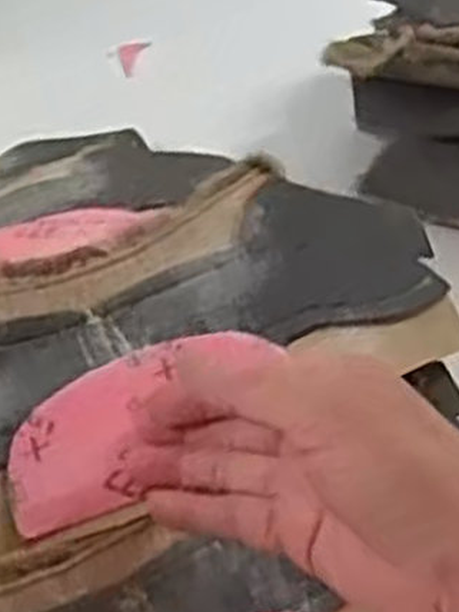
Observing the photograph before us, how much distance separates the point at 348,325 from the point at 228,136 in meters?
0.350

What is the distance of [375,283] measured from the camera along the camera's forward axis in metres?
0.507

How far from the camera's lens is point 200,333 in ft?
1.547

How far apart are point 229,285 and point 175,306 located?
28 mm

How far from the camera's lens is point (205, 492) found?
0.413 metres

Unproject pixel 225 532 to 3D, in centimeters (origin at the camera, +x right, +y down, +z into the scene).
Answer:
(-0.2, 8.4, 40.6)

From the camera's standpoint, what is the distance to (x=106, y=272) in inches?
18.70

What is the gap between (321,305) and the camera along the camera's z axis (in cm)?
49.4

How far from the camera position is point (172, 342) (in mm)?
467

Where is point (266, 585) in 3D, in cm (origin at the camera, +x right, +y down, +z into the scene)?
(1.5, 11.0, 43.2)

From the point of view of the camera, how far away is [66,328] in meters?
0.457

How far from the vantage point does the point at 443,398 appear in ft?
1.724

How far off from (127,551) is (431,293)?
19.5cm

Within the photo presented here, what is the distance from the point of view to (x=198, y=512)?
0.412m

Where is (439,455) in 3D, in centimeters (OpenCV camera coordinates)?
(6.3, 4.5, 32.6)

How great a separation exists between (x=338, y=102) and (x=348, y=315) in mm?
336
